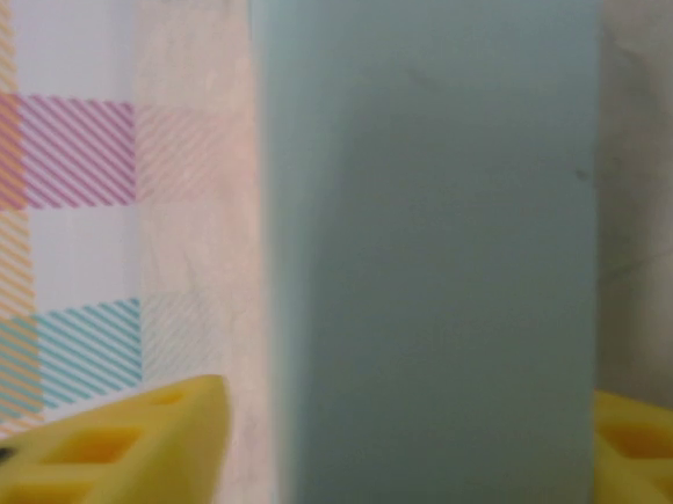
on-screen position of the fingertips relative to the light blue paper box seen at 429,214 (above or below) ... Below.
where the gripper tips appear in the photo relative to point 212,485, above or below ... Above.
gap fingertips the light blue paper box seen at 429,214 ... 5.1 cm.
